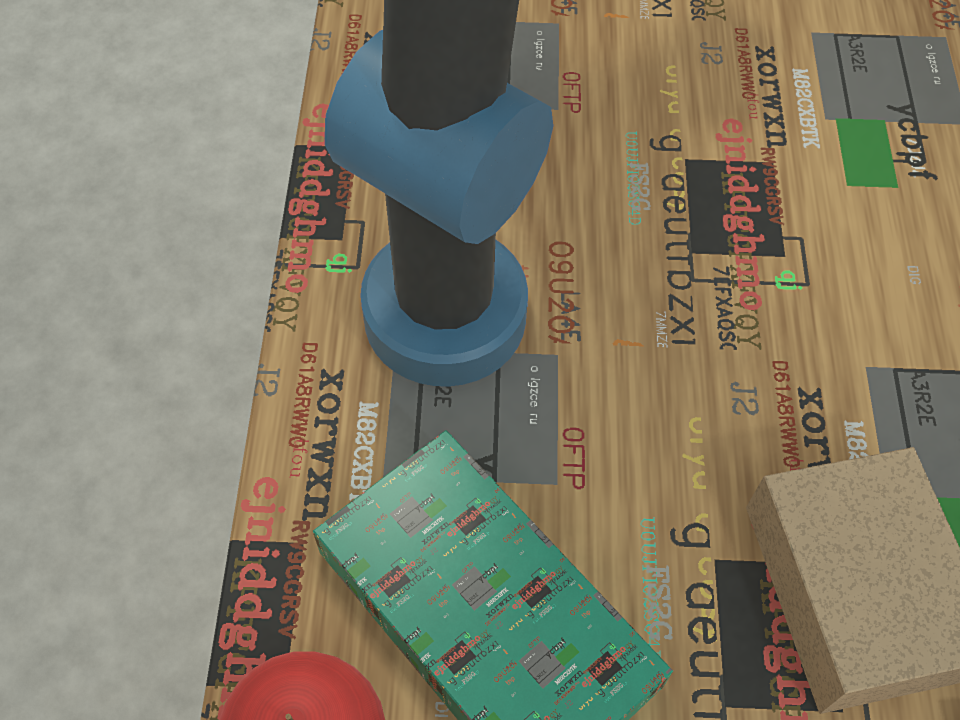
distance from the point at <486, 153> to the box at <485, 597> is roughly 227 millimeters
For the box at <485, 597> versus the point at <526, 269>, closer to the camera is the box at <485, 597>.
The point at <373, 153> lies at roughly 523 millimeters from the camera.
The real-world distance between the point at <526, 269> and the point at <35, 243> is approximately 1370 millimeters.
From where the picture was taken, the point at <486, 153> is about 497 millimeters away.
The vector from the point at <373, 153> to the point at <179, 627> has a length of 1146 millimeters.
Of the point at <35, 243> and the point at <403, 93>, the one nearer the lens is the point at <403, 93>.
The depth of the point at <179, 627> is 1503 millimeters.
